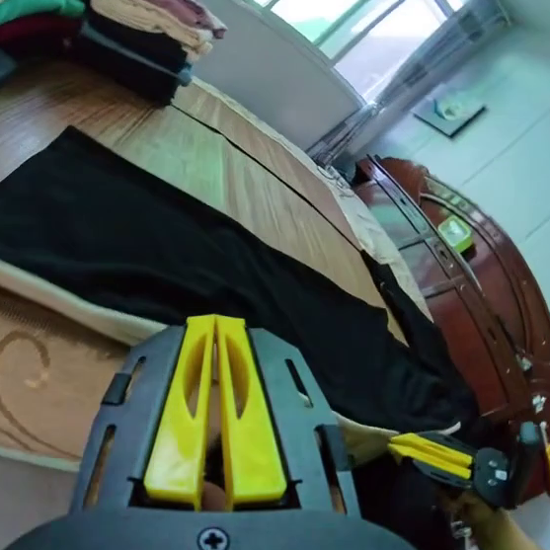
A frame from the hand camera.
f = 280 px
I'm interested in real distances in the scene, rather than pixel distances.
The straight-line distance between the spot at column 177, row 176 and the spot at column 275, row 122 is 266.4 cm.
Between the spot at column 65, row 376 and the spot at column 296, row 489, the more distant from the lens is the spot at column 65, row 376.
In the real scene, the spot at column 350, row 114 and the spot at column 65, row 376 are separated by 345.6 cm, point to point.
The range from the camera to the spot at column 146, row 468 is 5.2 cm.
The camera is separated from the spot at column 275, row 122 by 278.1 cm.
